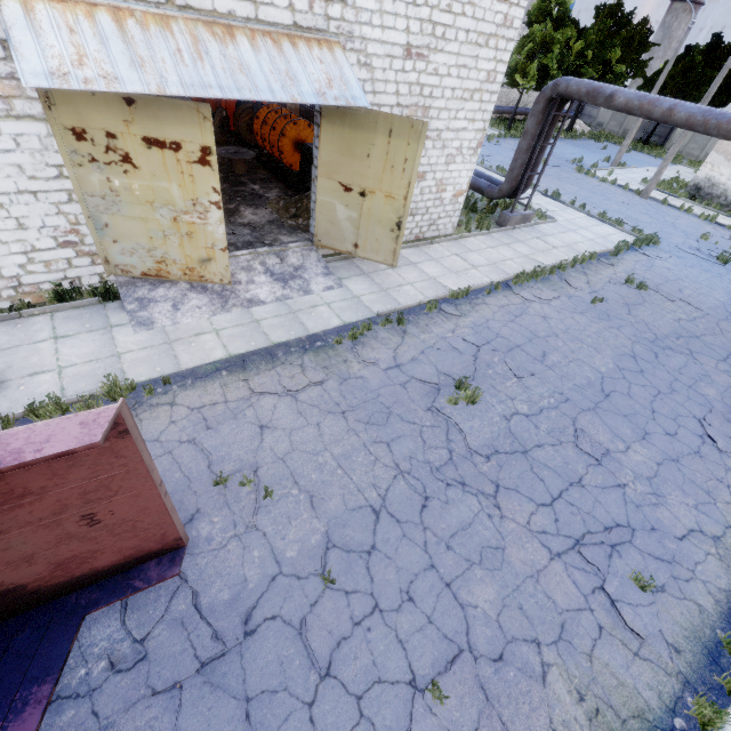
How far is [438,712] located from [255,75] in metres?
10.5

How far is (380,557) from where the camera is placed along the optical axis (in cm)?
550

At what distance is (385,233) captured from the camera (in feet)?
35.1

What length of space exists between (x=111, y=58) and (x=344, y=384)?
6814mm

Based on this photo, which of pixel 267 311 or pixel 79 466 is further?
pixel 267 311

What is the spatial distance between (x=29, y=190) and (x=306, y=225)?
23.6 feet

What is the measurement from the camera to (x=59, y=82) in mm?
5453

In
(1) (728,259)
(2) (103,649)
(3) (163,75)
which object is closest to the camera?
(2) (103,649)

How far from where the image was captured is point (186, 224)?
822 cm

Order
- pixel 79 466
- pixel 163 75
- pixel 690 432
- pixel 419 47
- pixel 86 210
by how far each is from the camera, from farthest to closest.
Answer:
pixel 419 47 → pixel 690 432 → pixel 86 210 → pixel 163 75 → pixel 79 466

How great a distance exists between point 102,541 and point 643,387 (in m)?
11.5

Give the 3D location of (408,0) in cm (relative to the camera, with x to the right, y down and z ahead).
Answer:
(102, -872, 873)

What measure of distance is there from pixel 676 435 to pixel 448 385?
5.29 meters

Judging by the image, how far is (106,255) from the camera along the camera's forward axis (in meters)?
8.59

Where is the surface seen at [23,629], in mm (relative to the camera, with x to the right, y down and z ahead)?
(-3967, 3066, 4238)

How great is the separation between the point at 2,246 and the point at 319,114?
760 centimetres

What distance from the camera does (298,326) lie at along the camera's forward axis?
9.21 metres

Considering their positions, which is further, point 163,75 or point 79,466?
point 163,75

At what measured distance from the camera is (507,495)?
259 inches

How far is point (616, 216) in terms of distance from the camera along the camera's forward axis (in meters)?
20.1

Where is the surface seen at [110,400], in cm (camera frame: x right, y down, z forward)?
(-473, 64, 677)

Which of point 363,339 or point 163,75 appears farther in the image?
point 363,339

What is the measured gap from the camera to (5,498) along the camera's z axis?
10.3 ft
